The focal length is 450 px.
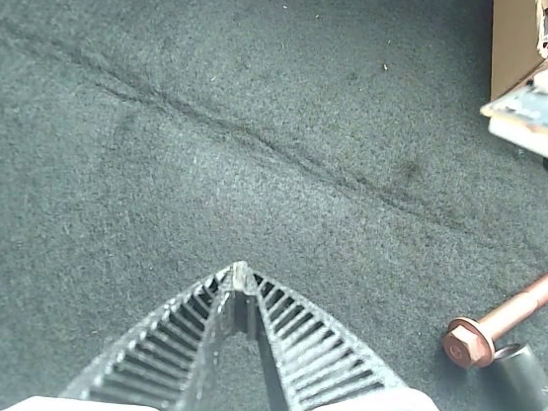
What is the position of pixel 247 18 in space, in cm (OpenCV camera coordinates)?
(-1.3, -8.9, 21.5)

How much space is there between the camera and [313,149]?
19.8cm

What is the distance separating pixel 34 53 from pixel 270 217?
0.375 ft

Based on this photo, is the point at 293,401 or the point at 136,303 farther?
the point at 136,303

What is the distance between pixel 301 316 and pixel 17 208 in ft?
0.387

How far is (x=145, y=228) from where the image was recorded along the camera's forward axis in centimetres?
16.8

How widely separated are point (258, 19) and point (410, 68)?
0.263 feet

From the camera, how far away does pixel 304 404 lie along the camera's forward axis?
8.0 centimetres

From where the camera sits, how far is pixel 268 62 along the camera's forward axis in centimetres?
20.9

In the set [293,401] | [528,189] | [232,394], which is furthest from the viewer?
[528,189]

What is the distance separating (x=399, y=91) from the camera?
22.1cm

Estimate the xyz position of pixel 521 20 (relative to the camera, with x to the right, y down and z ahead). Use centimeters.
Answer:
(12.7, -9.5, 22.9)

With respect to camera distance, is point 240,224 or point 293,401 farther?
point 240,224

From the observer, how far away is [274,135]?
19.5cm

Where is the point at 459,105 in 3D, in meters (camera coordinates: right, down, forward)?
(0.094, -0.051, 0.227)

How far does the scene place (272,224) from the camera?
0.181 m

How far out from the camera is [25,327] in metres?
0.149

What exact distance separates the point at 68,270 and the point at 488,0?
268 mm

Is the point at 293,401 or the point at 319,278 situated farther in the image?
the point at 319,278

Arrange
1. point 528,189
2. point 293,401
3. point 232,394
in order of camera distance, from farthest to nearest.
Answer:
point 528,189 > point 232,394 > point 293,401

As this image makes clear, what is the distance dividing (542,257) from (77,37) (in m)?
0.227

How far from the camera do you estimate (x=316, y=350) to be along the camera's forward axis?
9.2 centimetres

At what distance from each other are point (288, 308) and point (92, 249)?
9.1cm
